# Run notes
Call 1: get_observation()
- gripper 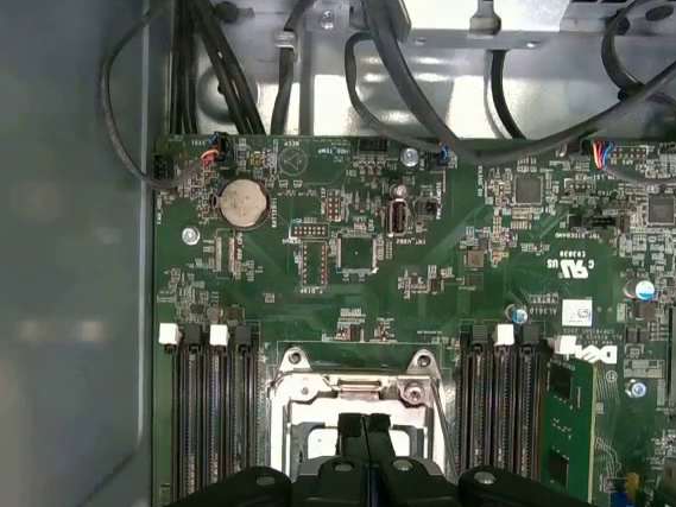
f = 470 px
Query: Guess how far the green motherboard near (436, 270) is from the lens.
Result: Roughly 8.0 inches from the viewpoint.
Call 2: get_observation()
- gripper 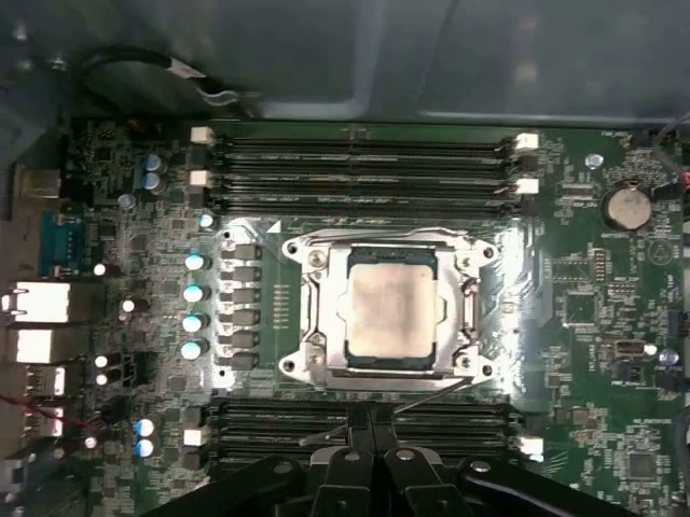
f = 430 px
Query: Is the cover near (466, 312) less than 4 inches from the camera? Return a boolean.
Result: false
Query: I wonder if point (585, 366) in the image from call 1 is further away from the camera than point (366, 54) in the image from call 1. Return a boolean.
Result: false
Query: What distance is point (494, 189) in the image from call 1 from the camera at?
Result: Looks like 8.0 inches.
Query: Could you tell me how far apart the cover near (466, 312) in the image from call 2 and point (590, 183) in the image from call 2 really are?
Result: It's about 3.5 inches.
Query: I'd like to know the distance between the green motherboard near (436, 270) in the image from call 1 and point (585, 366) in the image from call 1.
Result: I get 2.7 inches.
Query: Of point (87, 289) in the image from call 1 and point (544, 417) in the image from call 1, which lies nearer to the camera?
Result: I'd say point (87, 289) in the image from call 1.
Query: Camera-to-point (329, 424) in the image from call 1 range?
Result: About 7.8 inches from the camera.
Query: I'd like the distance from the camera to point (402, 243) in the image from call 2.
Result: The camera is 8.0 inches from point (402, 243) in the image from call 2.
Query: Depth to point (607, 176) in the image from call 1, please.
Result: 8.0 inches, roughly.
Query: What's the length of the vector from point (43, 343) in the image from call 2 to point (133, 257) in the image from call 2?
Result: ~2.0 inches
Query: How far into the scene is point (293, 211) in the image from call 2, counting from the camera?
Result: It's about 8.1 inches away.
